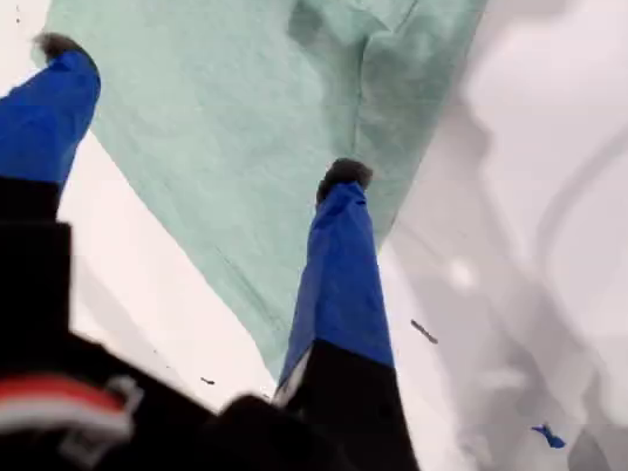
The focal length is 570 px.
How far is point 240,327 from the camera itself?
1.085 ft

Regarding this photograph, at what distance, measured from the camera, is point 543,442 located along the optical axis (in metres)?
0.258

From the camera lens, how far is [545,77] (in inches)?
8.48

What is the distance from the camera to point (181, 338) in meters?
0.360

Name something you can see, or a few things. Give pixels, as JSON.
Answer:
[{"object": "cloth", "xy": [244, 67]}]

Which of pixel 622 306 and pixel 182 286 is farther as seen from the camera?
pixel 182 286

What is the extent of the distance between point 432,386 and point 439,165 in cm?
10.7

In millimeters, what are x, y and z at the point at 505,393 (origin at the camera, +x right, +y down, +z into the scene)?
(86, 71, 260)

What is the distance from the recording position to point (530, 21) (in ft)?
0.695

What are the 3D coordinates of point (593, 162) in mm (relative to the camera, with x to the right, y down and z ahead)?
(106, -28, 217)

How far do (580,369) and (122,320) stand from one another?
0.910 ft

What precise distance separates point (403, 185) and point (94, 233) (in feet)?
0.718

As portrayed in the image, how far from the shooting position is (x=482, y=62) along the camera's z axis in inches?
8.79

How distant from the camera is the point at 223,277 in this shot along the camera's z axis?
32.2cm

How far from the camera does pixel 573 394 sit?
0.807ft

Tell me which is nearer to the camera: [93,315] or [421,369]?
[421,369]

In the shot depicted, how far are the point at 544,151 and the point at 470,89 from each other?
38 mm
